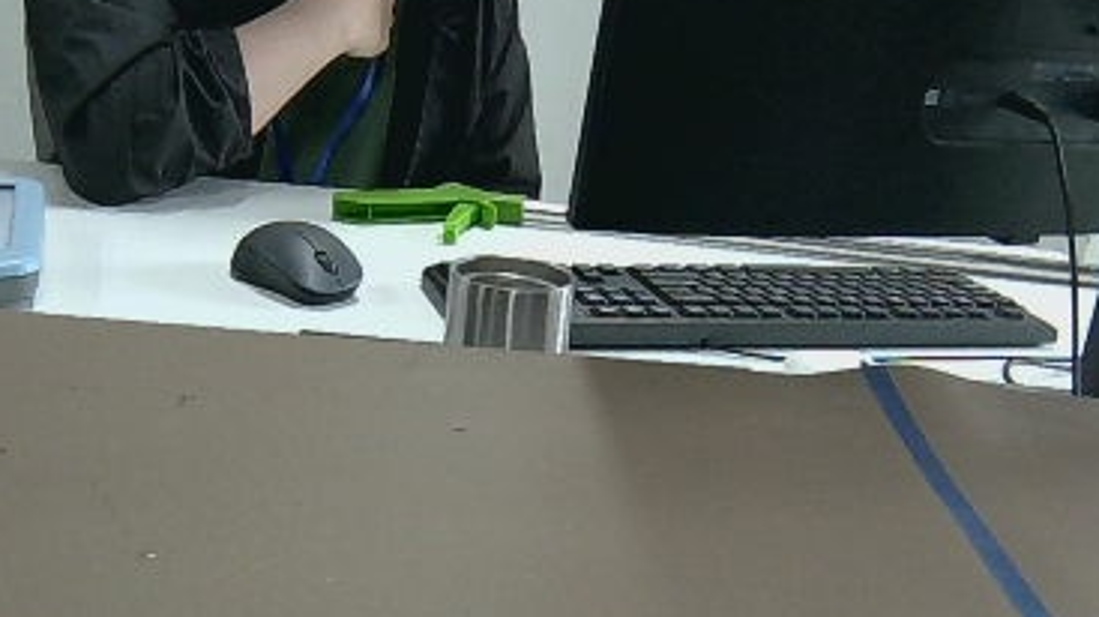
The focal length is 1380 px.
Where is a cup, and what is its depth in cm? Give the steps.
Position in the image: (510, 304)
Endpoints: (446, 298), (569, 308)
Apparent size = √((569 − 446)² + (308 − 298)²) = 123 px
Physical size ≈ 5.5 cm
Distance = focal length × physical size / apparent size = 1380 × 5.5 / 123 = 61.7 cm
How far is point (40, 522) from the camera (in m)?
0.412
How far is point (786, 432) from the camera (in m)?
0.536
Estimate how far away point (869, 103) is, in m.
0.660
